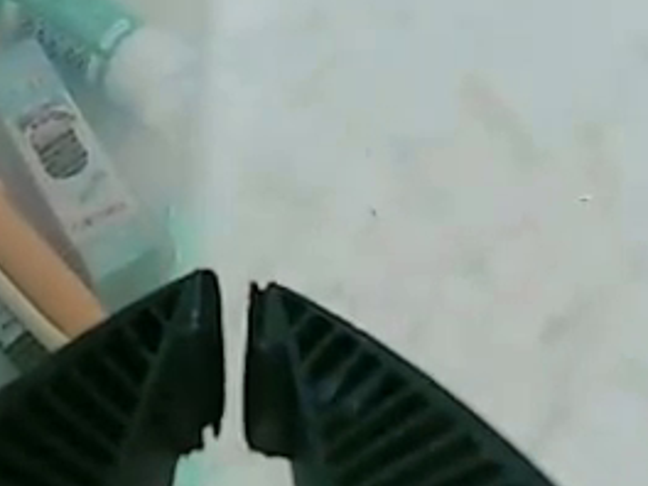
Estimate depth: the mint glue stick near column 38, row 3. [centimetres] 24.8 centimetres
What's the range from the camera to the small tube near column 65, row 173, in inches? 9.6 inches
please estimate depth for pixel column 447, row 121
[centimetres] 25.9 centimetres
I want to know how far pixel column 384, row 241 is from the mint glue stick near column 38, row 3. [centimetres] 9.6 centimetres
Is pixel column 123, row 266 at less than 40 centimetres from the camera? yes
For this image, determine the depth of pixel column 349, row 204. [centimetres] 24.8 centimetres
